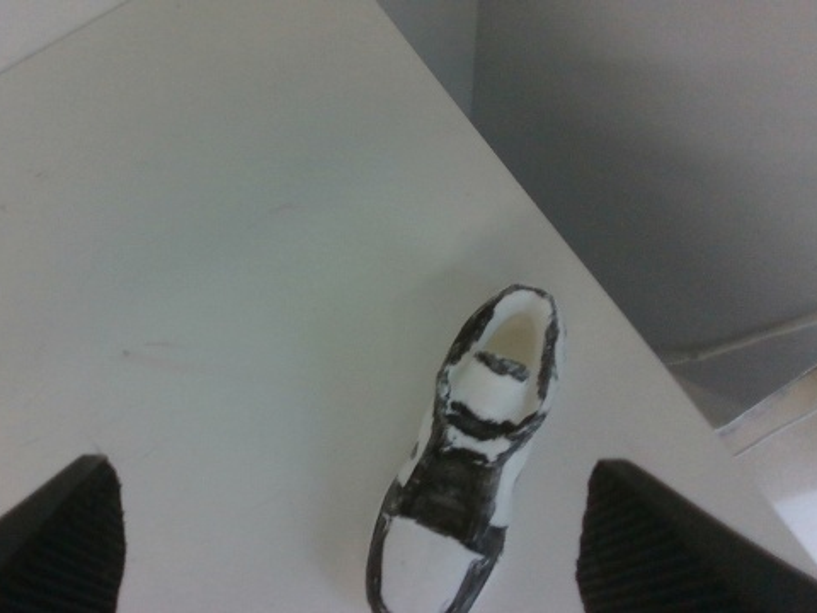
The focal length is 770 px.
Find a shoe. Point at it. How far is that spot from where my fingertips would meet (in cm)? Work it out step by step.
Where the fingertips would meet: at (343, 517), depth ≈ 11.9 cm
Shoe: at (475, 446), depth ≈ 32.1 cm
Forward = object depth - fingertip depth = 32.1 - 11.9 = 20.2 cm
Right of the fingertips ≈ 6.8 cm
Down from the fingertips ≈ 2.5 cm
Total distance = sqrt(forward^2 + right^2 + down^2) = sqrt(20.2^2 + 6.8^2 + 2.5^2) = 21.5 cm
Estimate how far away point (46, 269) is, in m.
0.464
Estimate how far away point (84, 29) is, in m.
0.532
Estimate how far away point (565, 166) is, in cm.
68.5
